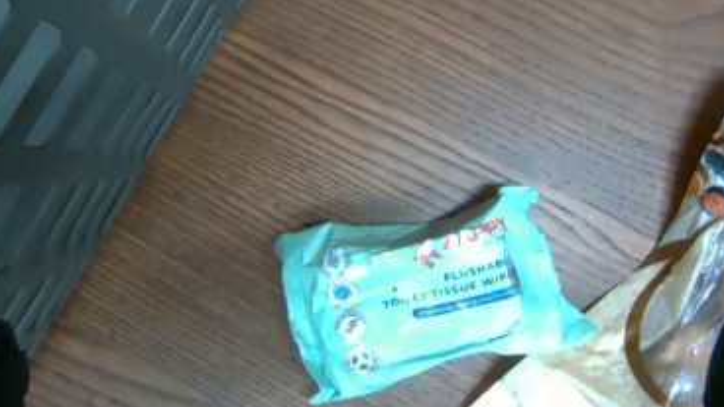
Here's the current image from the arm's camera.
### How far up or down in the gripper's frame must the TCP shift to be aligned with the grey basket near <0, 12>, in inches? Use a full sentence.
The up/down offset of the grey basket near <0, 12> from the tool axis, in gripper coordinates, is 1.5 in up.

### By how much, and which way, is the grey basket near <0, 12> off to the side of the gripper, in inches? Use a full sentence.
Taken left-right from the claw, the grey basket near <0, 12> is located 2.6 in to the left.

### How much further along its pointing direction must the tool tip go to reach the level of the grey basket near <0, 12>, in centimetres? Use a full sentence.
The forward distance from the fingertips along the gripper's pointing direction to the grey basket near <0, 12> is 5.4 cm.

